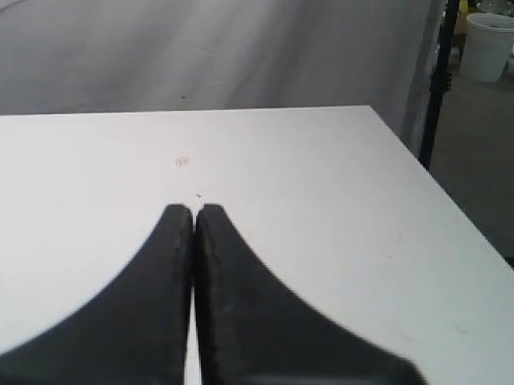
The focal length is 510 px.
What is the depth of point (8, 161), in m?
0.591
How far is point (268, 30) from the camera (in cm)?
99.7
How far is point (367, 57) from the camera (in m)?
1.045
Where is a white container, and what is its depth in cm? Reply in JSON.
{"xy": [490, 32], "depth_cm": 247.0}
